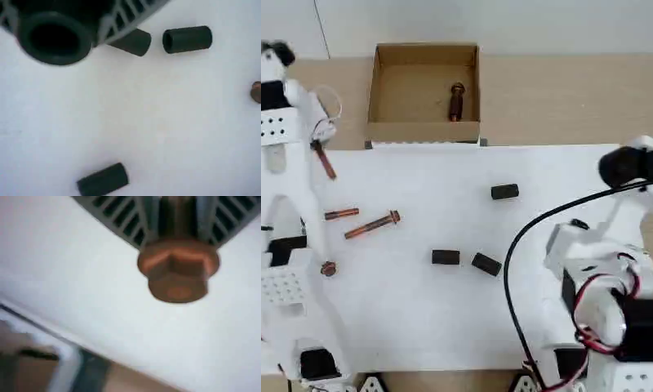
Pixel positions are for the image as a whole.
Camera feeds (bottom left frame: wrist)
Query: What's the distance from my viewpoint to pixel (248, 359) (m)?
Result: 0.251 m or so.
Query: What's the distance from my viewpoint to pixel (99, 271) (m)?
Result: 0.213 m or so.
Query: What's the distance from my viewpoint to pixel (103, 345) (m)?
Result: 0.232 m or so.
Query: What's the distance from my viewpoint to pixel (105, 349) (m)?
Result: 0.234 m or so.
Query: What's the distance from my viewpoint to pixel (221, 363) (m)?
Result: 0.249 m or so.
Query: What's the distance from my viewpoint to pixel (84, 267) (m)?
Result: 0.212 m or so.
